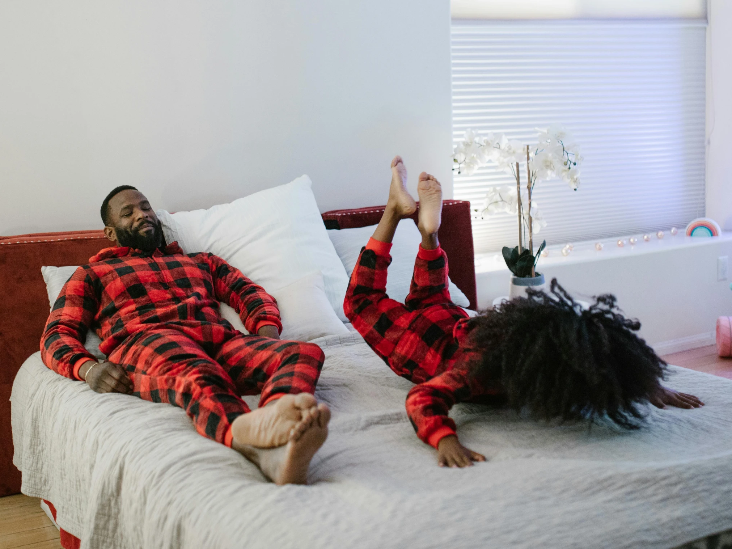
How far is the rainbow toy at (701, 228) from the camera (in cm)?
350.8
